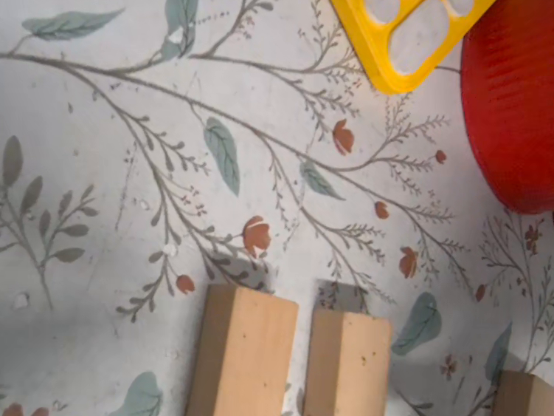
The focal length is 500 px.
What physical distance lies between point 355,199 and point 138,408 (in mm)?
109

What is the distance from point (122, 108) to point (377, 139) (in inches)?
4.20

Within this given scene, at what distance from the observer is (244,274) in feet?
0.526

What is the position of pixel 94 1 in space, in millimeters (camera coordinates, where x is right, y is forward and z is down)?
(-50, 135, -52)

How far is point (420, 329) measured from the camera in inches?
8.53

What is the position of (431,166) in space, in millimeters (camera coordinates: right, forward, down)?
(61, 230, -14)

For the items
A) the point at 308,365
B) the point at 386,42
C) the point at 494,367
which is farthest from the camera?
the point at 494,367

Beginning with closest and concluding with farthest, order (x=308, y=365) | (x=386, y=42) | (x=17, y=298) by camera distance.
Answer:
(x=17, y=298)
(x=308, y=365)
(x=386, y=42)

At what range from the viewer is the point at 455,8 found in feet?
0.734

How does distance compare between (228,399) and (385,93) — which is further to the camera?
(385,93)

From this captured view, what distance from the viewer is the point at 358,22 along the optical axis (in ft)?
0.637

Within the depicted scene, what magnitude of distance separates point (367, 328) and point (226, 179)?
0.067 meters

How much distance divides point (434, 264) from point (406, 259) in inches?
0.73

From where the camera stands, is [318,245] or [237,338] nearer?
[237,338]

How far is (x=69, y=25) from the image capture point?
129 millimetres

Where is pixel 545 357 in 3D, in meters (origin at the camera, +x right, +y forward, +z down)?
(0.133, 0.283, 0.074)

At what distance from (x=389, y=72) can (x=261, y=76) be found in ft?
0.179

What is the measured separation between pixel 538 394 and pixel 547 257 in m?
0.073

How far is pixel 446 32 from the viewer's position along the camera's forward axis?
0.220 metres

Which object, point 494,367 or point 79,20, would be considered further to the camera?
point 494,367

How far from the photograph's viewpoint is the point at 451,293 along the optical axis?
0.233m

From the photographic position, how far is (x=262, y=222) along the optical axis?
167 millimetres

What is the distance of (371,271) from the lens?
7.86 inches
